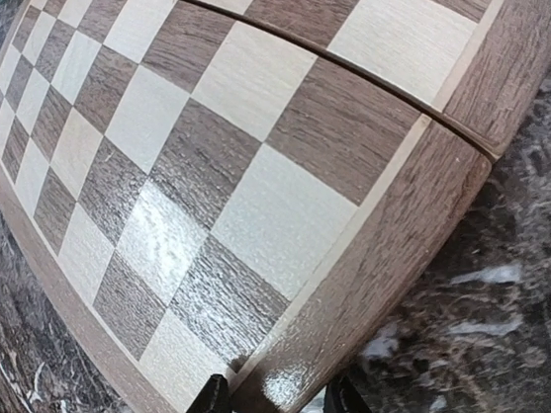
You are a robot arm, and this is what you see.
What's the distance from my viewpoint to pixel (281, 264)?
~9.4 cm
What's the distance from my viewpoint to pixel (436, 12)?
~8.1 cm
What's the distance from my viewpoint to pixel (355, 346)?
~8.3 cm
